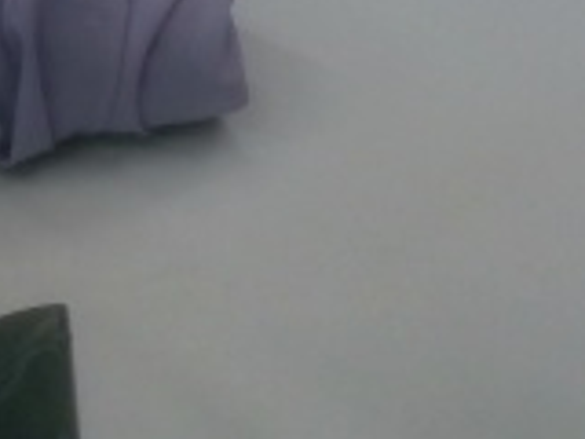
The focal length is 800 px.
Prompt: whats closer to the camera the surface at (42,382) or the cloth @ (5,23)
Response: surface at (42,382)

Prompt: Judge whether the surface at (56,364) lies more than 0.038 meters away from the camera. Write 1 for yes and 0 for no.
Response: 1

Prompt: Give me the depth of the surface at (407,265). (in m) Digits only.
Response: 0.227

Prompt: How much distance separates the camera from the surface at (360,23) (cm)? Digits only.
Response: 33.8

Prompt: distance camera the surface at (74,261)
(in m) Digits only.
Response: 0.228

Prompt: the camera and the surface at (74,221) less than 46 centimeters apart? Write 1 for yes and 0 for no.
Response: 1

